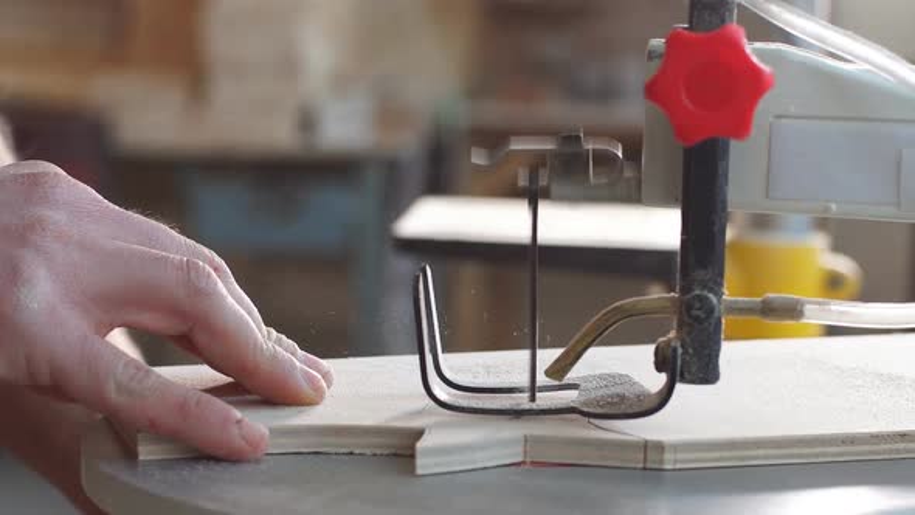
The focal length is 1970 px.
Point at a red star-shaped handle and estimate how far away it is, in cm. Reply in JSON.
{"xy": [709, 84], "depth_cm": 58.9}
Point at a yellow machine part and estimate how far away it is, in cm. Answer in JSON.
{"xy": [785, 278], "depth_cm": 103.8}
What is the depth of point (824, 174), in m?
0.616
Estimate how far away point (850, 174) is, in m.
0.616
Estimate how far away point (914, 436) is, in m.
0.621
